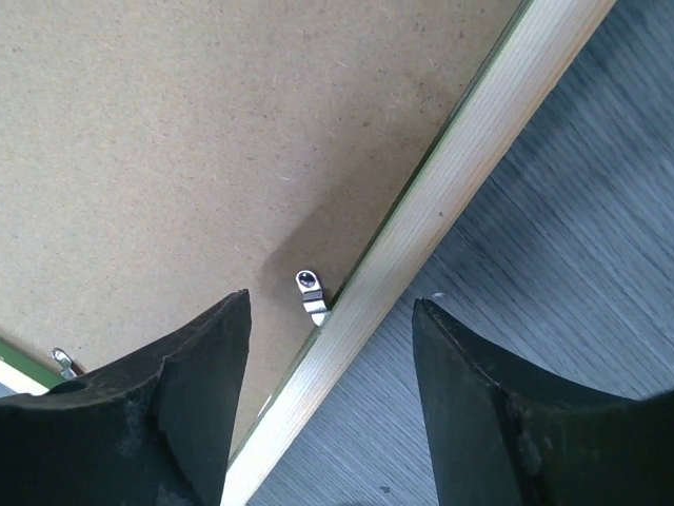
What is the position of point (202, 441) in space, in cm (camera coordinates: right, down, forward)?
(-3.0, 4.1, 10.0)

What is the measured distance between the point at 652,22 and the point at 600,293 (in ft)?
0.255

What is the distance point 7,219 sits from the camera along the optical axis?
0.604ft

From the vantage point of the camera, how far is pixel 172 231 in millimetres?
168

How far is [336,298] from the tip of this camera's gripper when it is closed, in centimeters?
1.5

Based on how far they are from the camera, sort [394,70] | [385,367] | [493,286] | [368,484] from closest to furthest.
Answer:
[394,70] → [493,286] → [385,367] → [368,484]

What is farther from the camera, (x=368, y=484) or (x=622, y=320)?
(x=368, y=484)

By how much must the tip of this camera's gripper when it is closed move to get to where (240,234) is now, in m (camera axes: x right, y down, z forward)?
(-0.031, -0.024, 0.013)

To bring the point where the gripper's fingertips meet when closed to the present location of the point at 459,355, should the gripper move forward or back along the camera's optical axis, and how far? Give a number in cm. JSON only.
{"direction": "back", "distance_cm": 5.6}

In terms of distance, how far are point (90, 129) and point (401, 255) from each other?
11.7 cm

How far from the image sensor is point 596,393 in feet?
0.245

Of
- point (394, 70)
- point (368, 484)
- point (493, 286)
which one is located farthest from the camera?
point (368, 484)

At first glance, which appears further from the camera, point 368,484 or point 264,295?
point 368,484

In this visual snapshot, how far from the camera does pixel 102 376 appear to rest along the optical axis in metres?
0.081

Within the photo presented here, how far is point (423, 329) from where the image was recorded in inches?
5.02

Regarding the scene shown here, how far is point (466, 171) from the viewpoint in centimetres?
13.2

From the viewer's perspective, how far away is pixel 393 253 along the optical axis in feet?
0.479

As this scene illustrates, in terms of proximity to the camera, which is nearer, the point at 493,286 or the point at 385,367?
the point at 493,286

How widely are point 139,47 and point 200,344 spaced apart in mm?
101

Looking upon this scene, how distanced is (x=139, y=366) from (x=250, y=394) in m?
0.114

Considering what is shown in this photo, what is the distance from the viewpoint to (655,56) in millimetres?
116

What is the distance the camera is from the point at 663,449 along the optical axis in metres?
0.040

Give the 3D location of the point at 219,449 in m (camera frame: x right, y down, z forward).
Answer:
(-0.030, 0.050, 0.115)

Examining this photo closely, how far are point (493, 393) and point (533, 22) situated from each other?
0.303 feet

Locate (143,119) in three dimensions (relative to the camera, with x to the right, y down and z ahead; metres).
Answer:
(-0.065, -0.045, 0.153)

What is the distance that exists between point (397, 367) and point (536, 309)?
56 millimetres

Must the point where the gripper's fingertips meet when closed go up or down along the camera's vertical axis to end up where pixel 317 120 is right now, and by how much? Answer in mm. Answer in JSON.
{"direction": "up", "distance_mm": 58}
